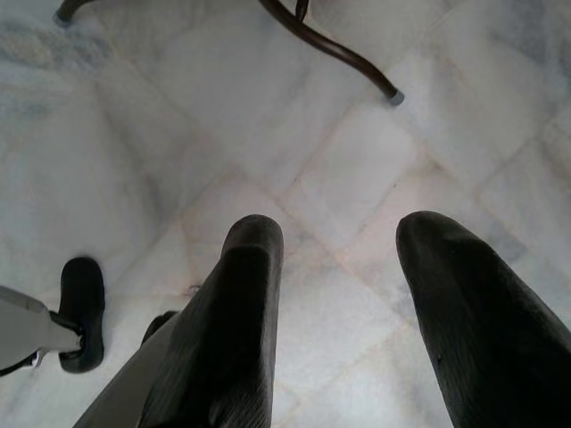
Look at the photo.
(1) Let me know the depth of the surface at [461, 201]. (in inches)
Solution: 25.3 inches
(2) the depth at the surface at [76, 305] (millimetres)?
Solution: 584 millimetres
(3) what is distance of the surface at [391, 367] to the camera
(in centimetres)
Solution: 63.0 centimetres
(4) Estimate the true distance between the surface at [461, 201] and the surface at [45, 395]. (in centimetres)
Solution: 79.0 centimetres
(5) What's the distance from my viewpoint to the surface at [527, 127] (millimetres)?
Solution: 651 millimetres
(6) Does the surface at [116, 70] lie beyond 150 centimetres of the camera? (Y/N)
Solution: N
